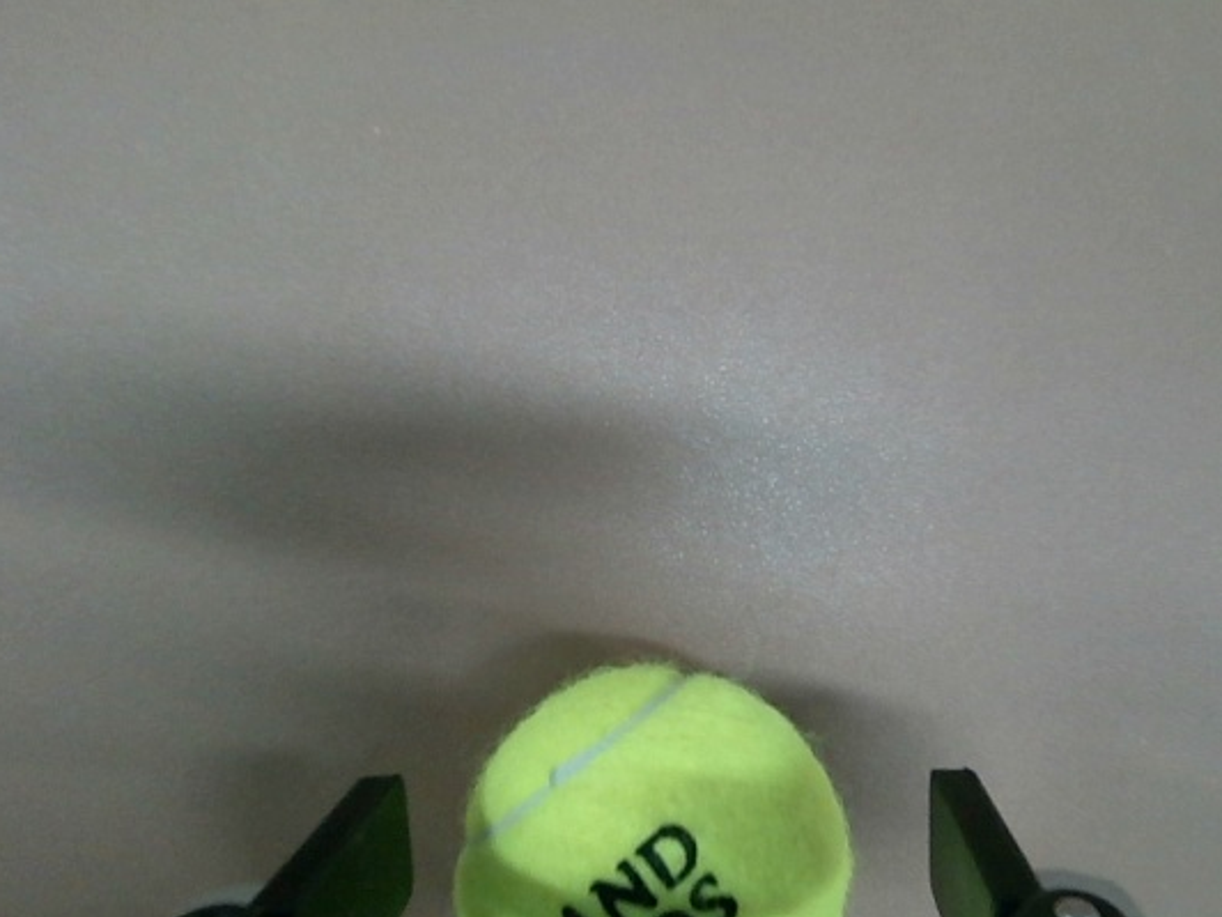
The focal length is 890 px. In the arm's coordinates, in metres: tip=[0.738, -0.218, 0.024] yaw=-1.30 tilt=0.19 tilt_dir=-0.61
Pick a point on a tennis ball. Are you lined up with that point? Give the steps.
Tennis ball: pixel (655, 867)
Spot straight below the gripper: (670, 803)
Error right in the picture ≈ -0.005 m
Error up in the picture ≈ 0.004 m
Picture right, in the arm's axes = (cos(yaw), sin(yaw)) = (cos(-1.30), sin(-1.30)) = (0.267, -0.964)
Picture up, in the arm's axes = (-sin(yaw), cos(yaw)) = (0.964, 0.267)
Move = error right × picture right + error up × picture up = -0.005 × (0.267, -0.964) + 0.004 × (0.964, 0.267) = (0.003, 0.006) m
Target = tip + move = (0.738, -0.218) + (0.003, 0.006) = (0.741, -0.212) m
Length of the move = √(0.003² + 0.006²) = 0.007 m
Lined up (within 0.02 m)? 0.007 < 0.02, so yes
